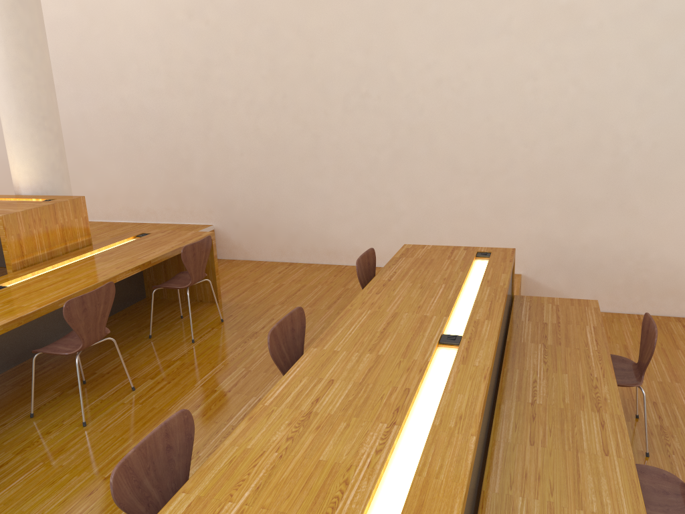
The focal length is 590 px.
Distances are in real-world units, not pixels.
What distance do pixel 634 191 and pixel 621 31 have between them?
128cm

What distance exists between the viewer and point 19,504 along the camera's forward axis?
2.55m

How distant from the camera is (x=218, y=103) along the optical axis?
19.4 feet

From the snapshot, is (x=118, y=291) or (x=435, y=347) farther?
(x=118, y=291)

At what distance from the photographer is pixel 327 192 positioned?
5804mm

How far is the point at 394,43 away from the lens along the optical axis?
523 centimetres

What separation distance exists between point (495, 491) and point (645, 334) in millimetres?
1760

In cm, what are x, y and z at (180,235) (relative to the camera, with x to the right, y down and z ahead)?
(-131, -18, 481)

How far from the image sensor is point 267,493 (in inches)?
63.5

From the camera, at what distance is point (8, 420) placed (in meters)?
3.25

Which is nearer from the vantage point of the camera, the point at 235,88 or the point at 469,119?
the point at 469,119

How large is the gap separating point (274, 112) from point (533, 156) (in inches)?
96.7

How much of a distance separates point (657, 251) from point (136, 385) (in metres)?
4.23

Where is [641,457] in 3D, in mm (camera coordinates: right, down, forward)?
(1610, 1080, 3198)

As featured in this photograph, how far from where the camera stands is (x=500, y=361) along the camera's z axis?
9.97ft

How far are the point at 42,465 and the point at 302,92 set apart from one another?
12.9 feet

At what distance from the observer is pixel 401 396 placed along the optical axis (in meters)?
2.10

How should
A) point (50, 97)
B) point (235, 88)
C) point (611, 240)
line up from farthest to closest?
point (235, 88) → point (611, 240) → point (50, 97)

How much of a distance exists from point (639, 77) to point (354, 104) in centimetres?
238

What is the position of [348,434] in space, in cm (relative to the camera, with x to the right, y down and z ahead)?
(2, 56, 188)

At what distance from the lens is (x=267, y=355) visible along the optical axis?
3939mm

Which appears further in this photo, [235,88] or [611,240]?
[235,88]

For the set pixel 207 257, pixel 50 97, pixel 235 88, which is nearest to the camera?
pixel 207 257
